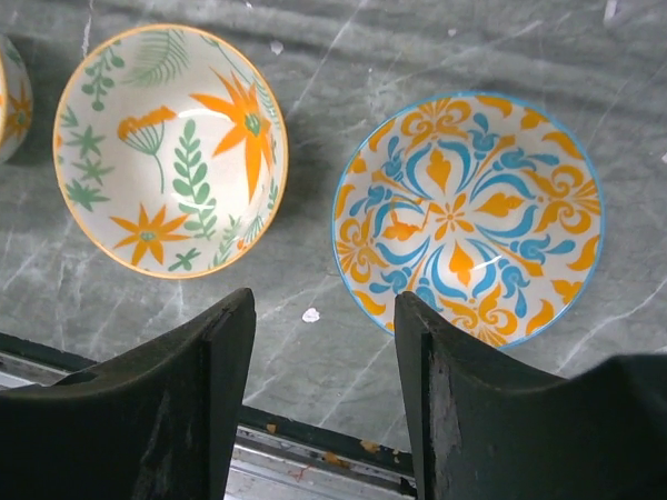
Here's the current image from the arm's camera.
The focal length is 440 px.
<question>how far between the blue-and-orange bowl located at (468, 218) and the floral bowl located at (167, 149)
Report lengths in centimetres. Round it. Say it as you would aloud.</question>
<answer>eighteen centimetres</answer>
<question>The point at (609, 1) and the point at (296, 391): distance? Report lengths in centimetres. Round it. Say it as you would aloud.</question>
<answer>twenty-eight centimetres</answer>
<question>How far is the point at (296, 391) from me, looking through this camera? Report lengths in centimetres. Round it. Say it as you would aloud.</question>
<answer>twenty-eight centimetres</answer>
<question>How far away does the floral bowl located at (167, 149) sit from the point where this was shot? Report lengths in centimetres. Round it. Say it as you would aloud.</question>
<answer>twenty-six centimetres</answer>
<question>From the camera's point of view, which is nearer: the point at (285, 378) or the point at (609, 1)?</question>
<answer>the point at (609, 1)</answer>
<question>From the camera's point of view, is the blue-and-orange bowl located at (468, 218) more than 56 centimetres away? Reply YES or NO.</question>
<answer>NO</answer>
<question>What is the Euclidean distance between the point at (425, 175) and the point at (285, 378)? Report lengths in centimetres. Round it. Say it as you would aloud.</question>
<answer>fifteen centimetres</answer>
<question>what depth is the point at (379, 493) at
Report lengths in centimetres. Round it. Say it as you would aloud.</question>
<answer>twenty-nine centimetres</answer>
